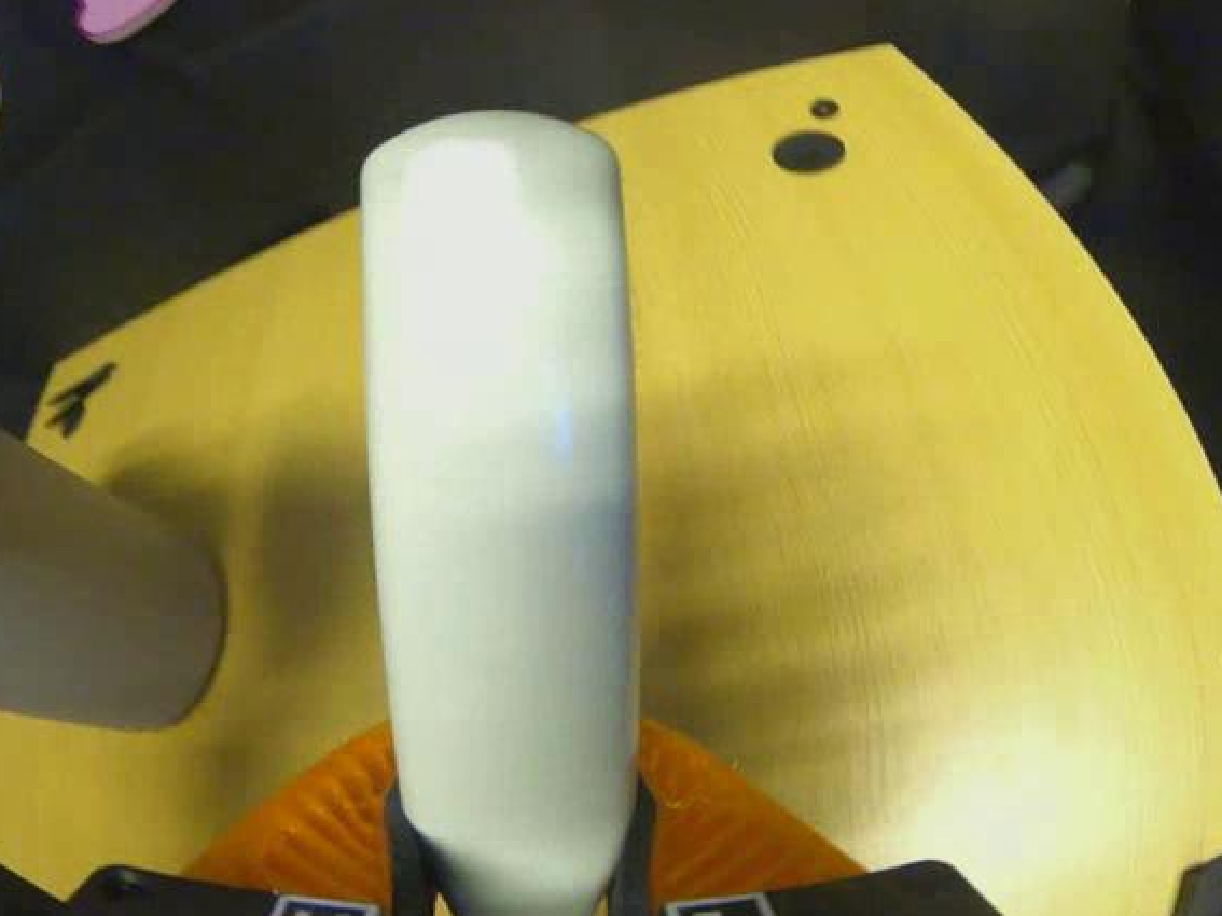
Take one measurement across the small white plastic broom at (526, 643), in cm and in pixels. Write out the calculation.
Actual size ≈ 3.7 cm
Edges: (382, 649), (637, 639)
Size in the image = √((637 − 382)² + (649 − 639)²) = 255 px
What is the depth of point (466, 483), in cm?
8.8
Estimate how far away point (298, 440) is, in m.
0.507
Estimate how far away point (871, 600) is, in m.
0.283
